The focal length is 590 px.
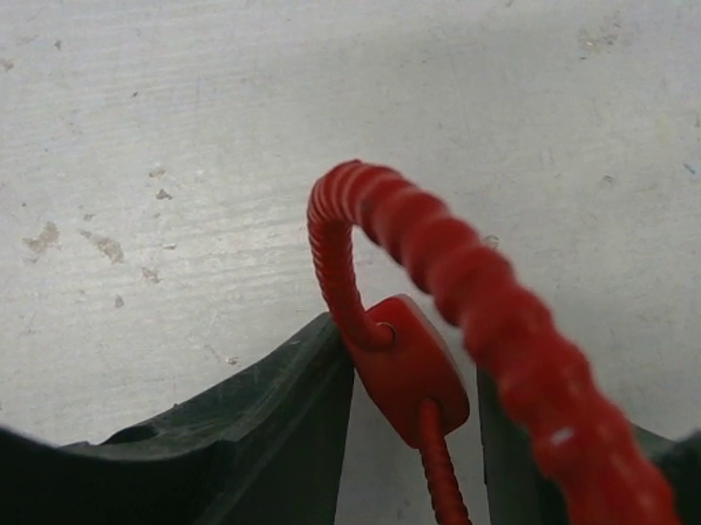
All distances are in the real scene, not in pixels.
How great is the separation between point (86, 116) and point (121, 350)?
0.217 feet

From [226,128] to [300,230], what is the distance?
0.04 metres

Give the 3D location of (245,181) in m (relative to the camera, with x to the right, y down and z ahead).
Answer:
(-0.029, -0.023, 0.174)

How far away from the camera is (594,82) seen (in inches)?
7.02

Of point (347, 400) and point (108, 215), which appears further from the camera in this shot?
point (108, 215)

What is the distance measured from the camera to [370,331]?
11.8 centimetres

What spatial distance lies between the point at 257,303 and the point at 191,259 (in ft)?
0.07

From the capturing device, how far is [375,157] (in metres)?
0.17

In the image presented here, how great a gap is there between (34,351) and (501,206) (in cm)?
13.6

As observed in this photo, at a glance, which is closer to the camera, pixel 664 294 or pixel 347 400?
pixel 347 400

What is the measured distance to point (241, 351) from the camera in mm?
169

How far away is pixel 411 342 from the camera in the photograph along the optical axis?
0.409 ft

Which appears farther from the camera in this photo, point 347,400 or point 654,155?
point 654,155

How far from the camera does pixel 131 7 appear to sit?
0.18 metres

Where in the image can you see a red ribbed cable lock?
(468, 295)

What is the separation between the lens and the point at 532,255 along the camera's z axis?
17.3 centimetres

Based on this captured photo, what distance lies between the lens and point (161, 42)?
17.7cm

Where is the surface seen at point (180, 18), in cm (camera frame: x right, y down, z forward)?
(-4.9, -7.1, 17.8)
